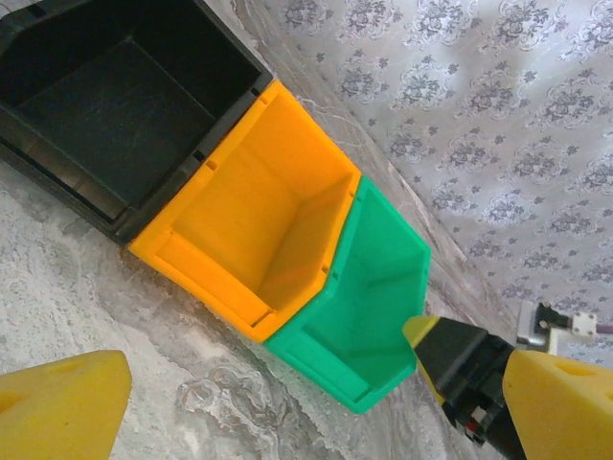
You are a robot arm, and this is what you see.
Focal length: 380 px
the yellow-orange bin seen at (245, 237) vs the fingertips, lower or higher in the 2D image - Higher
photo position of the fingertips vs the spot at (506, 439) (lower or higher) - Higher
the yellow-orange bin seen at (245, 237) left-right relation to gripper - Left
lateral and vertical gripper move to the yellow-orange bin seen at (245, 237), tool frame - Left 6 cm, down 8 cm
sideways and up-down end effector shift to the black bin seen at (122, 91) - Left 16 cm, up 4 cm
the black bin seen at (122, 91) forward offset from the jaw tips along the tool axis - 26 cm
